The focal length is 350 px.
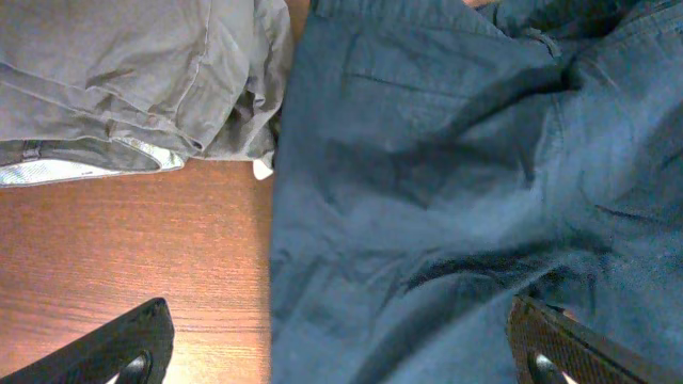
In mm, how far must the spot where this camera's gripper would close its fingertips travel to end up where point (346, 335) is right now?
240

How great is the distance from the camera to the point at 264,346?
1.068 ft

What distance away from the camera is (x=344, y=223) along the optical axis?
309 millimetres

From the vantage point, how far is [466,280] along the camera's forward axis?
0.32 metres

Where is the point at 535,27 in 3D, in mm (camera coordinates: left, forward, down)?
(-183, 327, -158)

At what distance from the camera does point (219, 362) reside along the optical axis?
32.2cm

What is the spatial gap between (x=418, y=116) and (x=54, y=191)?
33.8 cm

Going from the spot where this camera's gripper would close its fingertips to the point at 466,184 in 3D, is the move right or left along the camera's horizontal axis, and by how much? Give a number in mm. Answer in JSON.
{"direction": "right", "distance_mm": 109}

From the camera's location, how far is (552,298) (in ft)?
1.04

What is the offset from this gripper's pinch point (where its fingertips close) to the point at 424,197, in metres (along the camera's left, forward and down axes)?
(-0.072, 0.206, -0.029)

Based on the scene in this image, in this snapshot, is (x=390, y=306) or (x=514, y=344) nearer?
(x=514, y=344)

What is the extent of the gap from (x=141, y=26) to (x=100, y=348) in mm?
293

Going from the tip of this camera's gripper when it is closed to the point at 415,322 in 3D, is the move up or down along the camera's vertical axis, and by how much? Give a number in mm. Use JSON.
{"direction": "down", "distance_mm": 85}

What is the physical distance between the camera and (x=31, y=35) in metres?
0.27

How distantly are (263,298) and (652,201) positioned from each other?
0.37 m

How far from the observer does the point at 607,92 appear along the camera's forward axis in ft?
0.99

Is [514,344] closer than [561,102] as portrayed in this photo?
Yes

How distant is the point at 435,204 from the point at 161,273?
10.13 inches

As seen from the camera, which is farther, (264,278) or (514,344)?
(264,278)

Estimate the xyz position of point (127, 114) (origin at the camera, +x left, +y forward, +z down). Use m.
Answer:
(0.173, 0.277, -0.063)

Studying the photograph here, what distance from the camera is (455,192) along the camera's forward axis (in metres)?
0.30

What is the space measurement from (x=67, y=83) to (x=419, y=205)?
1.008 ft

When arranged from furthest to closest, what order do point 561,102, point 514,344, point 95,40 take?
point 561,102 > point 95,40 > point 514,344

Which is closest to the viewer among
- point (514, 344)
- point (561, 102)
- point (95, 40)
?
point (514, 344)

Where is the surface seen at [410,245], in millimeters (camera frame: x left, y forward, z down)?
(-62, 317, 49)

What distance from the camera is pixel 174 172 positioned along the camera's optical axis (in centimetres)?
32.0

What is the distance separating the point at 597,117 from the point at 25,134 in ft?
1.54
